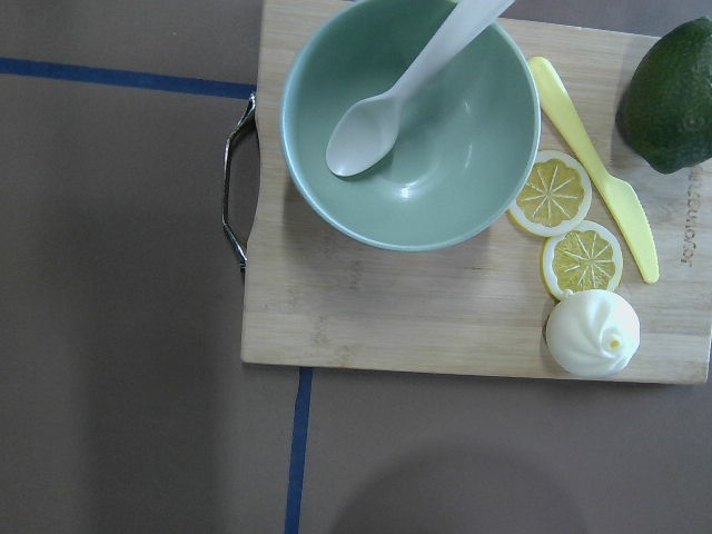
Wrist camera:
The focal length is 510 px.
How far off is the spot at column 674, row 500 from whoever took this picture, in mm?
375
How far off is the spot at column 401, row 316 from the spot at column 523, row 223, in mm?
105
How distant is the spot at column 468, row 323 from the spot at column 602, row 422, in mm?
124
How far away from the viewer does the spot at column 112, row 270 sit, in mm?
337
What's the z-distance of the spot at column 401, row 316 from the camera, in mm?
348
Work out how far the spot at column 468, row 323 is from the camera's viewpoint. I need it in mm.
352
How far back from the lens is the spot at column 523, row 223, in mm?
352
